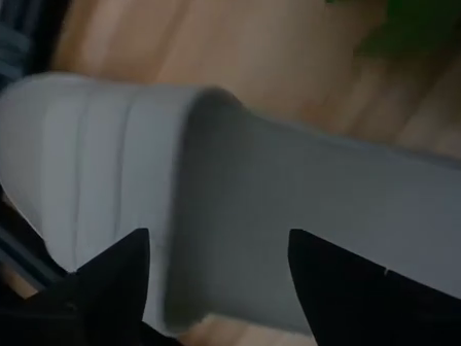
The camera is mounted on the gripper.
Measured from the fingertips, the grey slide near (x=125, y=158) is 46 millimetres away.
